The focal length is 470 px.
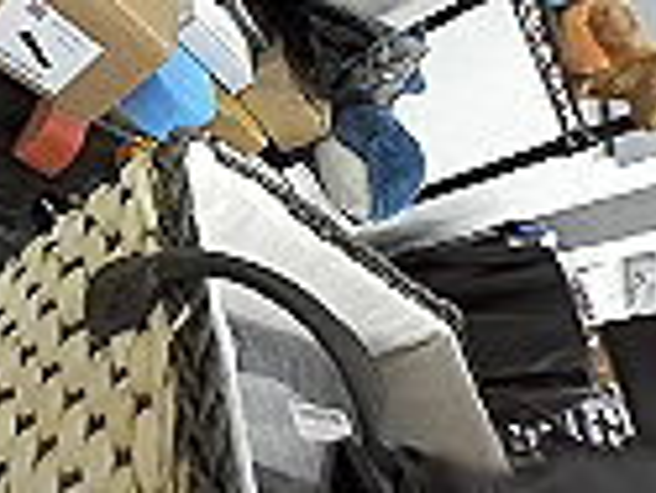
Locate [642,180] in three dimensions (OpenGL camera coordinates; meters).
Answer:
(1.049, 0.219, -1.702)

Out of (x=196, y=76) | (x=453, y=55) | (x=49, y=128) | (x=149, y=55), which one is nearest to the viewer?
(x=149, y=55)

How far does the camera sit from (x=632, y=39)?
23.17 inches

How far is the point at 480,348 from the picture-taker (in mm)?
1480

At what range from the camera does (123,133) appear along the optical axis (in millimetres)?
1010

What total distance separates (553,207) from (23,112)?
1.734 meters

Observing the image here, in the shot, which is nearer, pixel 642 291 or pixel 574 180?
pixel 574 180

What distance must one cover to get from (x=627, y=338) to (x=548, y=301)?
0.804 m

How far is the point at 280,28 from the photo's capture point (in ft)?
2.179

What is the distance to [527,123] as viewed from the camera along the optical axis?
1328mm

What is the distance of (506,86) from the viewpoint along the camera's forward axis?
1.184 meters

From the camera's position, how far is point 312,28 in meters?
0.644

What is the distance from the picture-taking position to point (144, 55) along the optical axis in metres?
0.426

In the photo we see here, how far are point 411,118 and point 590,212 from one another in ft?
3.415

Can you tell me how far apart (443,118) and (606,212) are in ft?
3.372

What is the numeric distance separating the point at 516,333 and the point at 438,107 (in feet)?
2.323

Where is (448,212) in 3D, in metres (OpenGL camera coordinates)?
(0.441, 0.125, -1.805)

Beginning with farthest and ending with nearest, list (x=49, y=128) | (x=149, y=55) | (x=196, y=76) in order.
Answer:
(x=49, y=128)
(x=196, y=76)
(x=149, y=55)

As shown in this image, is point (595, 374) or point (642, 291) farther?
point (642, 291)

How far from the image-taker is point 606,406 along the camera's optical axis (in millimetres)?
2172

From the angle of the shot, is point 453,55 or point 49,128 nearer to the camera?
point 49,128

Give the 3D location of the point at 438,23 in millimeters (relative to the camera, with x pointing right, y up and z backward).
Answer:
(197, 405, -890)

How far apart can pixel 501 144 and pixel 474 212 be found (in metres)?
0.450
